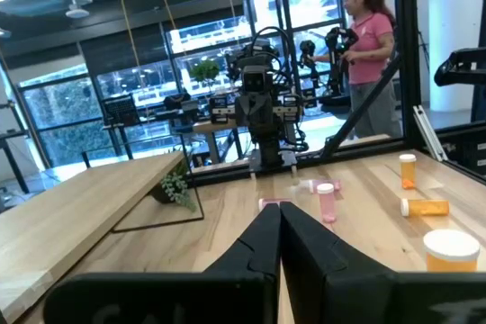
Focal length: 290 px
Query: Drag the pink bottle at <326, 189> horizontally toward the nearest side edge of the frame. Which of its sides is at the front, right or left?
A. left
B. right
Result: B
Query: Would the pink bottle at <326, 189> get closer to the centre if the camera's view shifted left?
A. no
B. yes
Result: A
Query: A graduated filter darkens the photo progressively toward its bottom edge. Which of the white cap at <452, 246> or the pink bottle at <326, 189> gets darkened more?
A. the pink bottle
B. the white cap
Result: B
